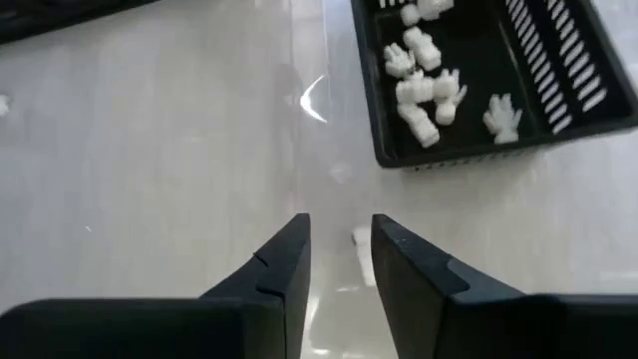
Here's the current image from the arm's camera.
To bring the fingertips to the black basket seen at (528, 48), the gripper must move 11.9 cm to the right, 6.1 cm up and 11.8 cm forward.
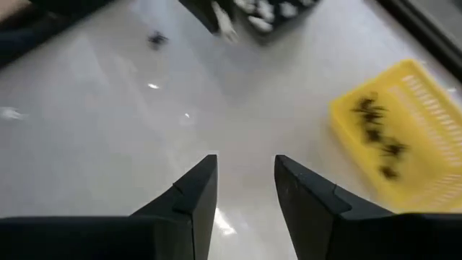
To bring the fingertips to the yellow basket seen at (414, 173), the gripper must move 21.5 cm to the right, 9.5 cm down and 15.1 cm forward.
